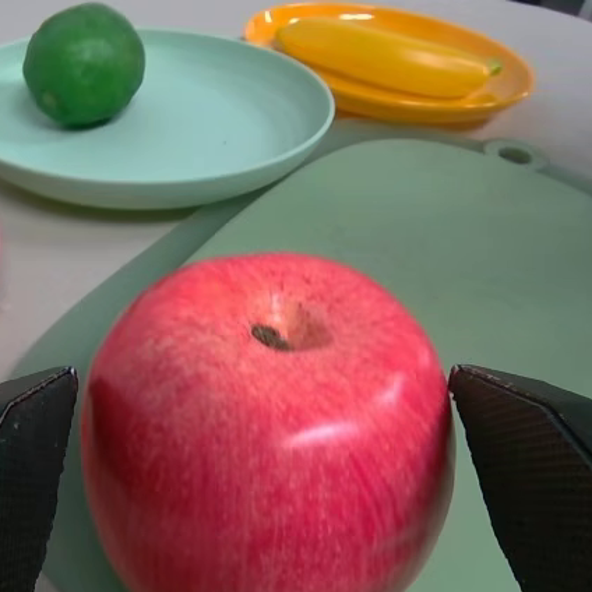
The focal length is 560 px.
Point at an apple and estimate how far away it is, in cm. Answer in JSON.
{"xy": [268, 453], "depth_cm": 8.6}
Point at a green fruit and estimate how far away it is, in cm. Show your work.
Position in the image: (83, 66)
Edge pixels: (31, 92), (138, 38)
Apparent size = √((138 - 31)² + (92 - 38)²) = 120 px
Actual size ≈ 6.1 cm
Distance = focal length · actual size / apparent size = 560 · 6.1 / 120 = 28.5 cm
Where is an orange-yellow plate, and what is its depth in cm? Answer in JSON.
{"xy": [359, 98], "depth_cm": 31.7}
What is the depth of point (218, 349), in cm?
9.5
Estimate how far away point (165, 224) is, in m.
0.236
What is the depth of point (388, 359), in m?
0.099
